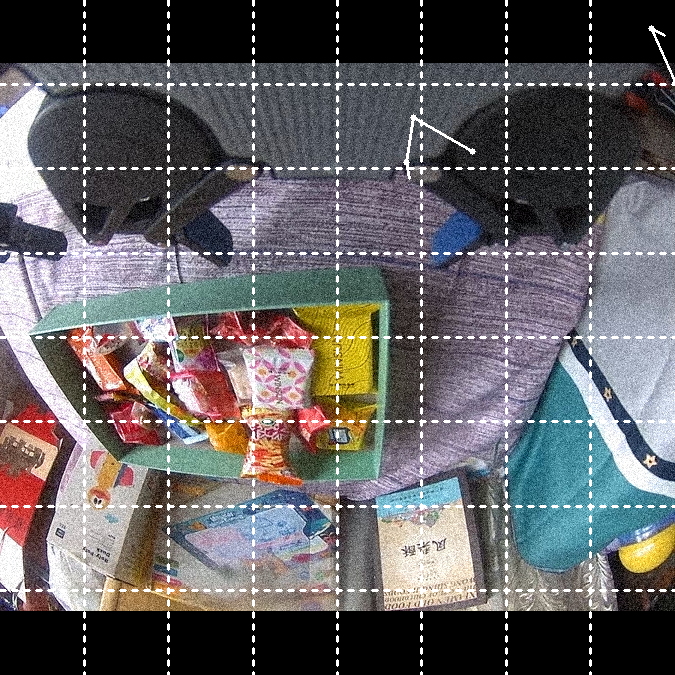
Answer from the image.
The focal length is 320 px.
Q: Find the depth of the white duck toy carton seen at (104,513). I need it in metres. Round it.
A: ~0.33 m
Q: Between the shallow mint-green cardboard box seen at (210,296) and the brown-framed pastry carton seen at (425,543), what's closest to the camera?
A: the shallow mint-green cardboard box
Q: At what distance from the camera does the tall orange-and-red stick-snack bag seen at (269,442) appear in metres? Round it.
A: ~0.31 m
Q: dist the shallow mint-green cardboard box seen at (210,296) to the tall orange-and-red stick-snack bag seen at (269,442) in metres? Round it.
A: ~0.16 m
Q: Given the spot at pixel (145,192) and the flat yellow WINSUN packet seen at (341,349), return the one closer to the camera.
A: the spot at pixel (145,192)
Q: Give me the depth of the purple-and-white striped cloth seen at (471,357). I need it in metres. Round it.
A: ~0.30 m
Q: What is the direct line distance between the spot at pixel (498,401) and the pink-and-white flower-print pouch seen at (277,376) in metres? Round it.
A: ~0.26 m
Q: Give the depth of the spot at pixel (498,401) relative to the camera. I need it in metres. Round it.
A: ~0.34 m
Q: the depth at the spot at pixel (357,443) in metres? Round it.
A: ~0.35 m
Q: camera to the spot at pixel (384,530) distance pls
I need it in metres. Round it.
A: ~0.43 m
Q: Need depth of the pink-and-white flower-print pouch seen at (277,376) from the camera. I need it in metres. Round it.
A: ~0.27 m
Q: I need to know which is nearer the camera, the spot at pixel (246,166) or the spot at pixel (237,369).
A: the spot at pixel (246,166)
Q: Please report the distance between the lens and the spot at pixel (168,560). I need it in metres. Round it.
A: ~0.35 m
